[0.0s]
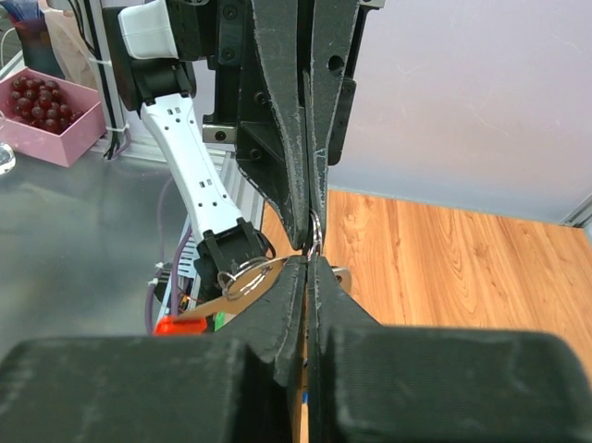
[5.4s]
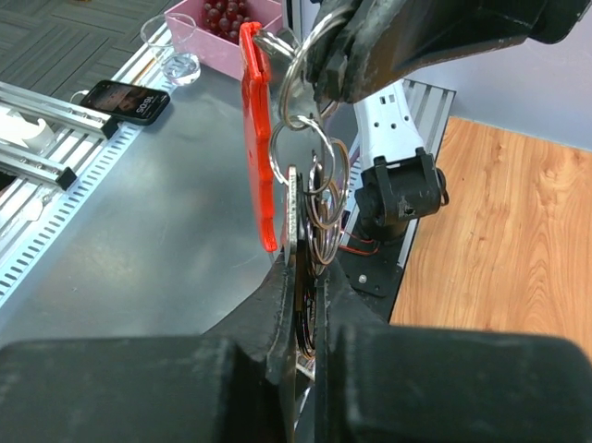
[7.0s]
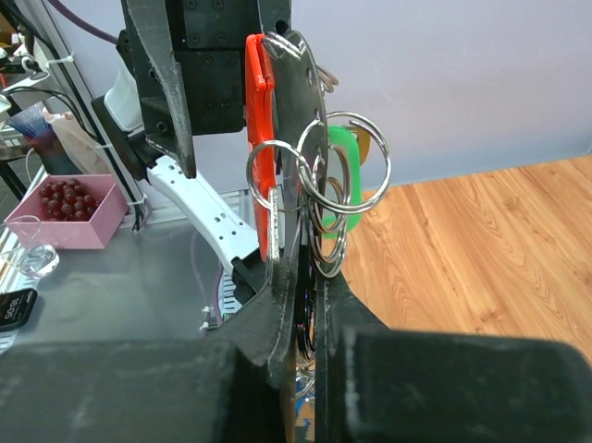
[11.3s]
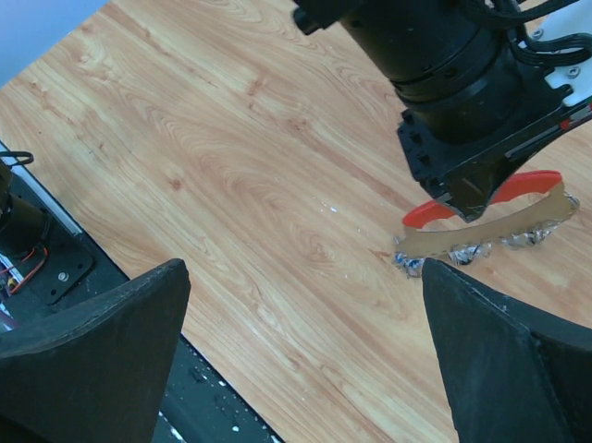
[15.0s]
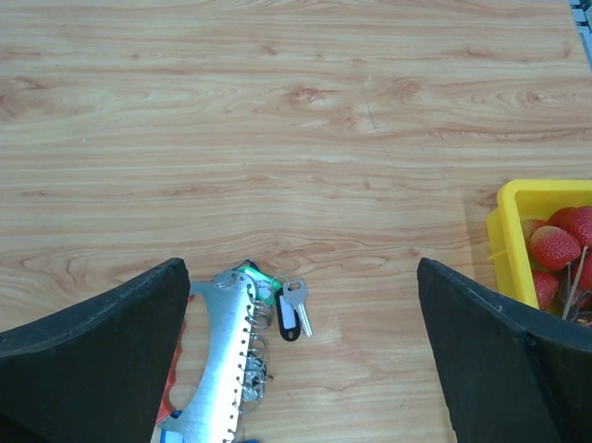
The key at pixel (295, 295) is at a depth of 0.364 m.
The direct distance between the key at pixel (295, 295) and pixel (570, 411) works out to 0.307 m.
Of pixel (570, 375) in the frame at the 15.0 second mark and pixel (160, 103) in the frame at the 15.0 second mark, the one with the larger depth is pixel (160, 103) in the frame at the 15.0 second mark.
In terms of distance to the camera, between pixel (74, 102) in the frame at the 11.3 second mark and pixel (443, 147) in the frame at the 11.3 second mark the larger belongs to pixel (74, 102) in the frame at the 11.3 second mark.
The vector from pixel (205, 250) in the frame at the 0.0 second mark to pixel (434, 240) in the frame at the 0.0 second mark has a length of 0.463 m.
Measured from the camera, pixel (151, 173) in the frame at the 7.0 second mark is 0.560 m away.
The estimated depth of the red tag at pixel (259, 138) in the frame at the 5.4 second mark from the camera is 0.151 m.
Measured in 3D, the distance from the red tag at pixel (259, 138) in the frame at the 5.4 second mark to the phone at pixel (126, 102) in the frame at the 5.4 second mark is 0.621 m.
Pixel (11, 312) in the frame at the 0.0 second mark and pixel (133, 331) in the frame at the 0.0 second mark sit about 0.164 m from each other.
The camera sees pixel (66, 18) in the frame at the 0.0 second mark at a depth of 0.706 m.
